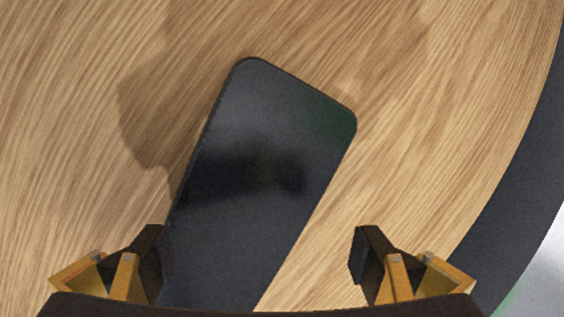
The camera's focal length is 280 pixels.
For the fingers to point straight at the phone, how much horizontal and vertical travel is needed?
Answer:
left: 0.2 in, then up: 0.7 in
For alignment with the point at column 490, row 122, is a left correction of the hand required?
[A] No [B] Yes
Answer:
A
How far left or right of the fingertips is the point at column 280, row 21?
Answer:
right: 0.4 in
